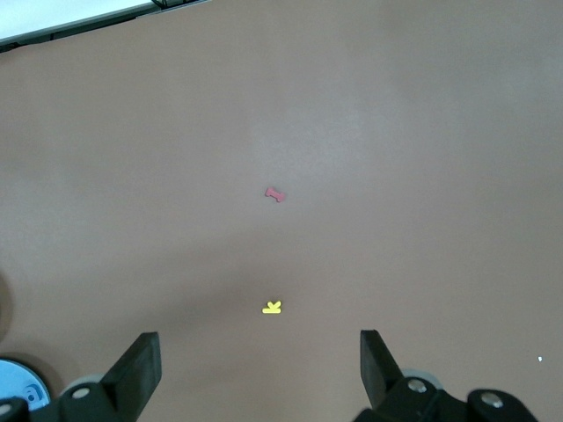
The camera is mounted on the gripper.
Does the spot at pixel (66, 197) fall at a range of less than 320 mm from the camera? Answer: No.
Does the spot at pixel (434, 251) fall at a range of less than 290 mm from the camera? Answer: No.
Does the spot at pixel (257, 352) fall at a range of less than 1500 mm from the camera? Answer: Yes.
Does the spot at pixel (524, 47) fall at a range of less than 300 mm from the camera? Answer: No.
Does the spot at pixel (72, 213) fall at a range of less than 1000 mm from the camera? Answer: Yes.
